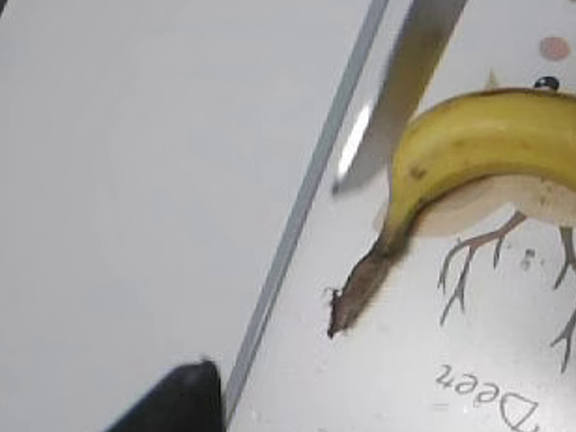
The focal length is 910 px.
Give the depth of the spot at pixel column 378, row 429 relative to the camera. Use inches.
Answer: 15.4 inches
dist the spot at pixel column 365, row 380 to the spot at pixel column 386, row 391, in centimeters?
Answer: 1.0 centimeters
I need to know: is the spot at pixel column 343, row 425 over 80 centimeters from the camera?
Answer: No
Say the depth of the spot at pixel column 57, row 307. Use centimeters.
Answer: 46.6 centimeters
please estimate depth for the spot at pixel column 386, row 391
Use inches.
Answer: 15.4 inches
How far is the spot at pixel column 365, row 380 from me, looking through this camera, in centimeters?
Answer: 39.6 centimeters
